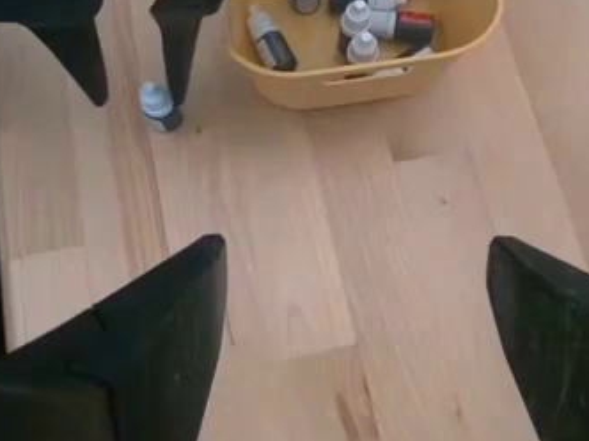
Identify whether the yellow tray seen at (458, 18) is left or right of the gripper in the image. right
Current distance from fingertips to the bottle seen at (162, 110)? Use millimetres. about 243 millimetres
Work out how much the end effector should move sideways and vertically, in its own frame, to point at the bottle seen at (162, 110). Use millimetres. left 98 millimetres, then down 29 millimetres
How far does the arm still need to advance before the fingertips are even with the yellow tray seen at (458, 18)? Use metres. about 0.254 metres
